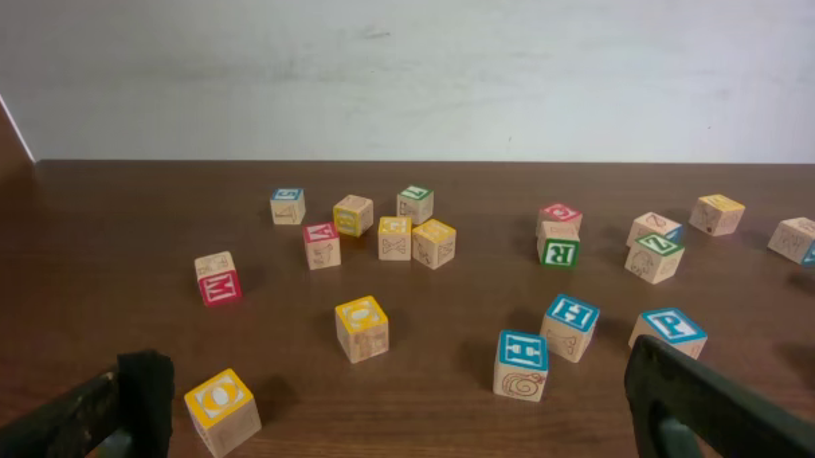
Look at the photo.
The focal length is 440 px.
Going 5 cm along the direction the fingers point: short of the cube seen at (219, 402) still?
Yes
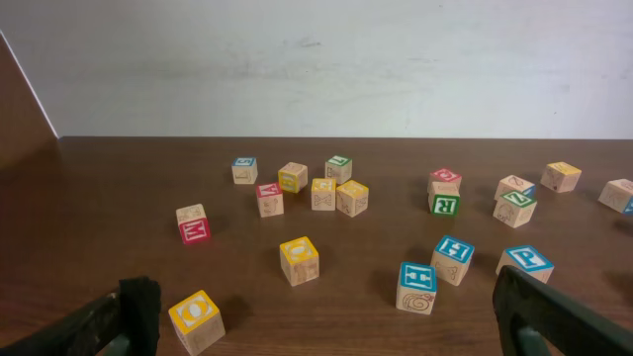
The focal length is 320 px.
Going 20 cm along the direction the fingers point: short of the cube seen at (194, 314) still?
No
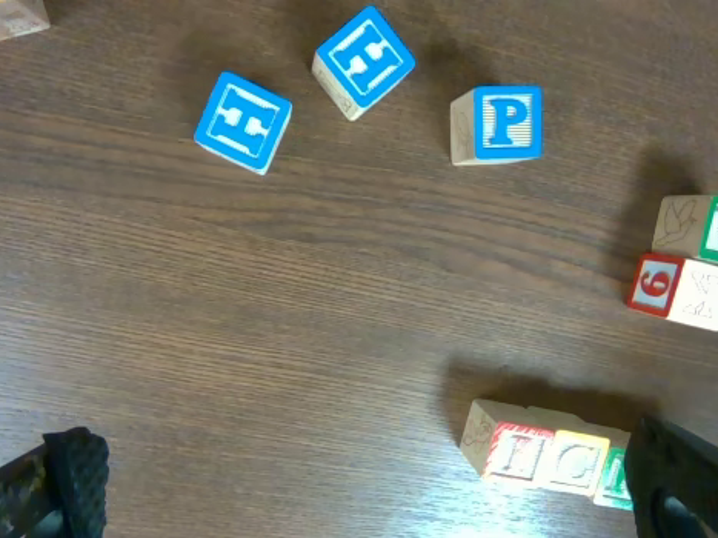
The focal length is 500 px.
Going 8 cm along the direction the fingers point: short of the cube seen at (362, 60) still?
Yes
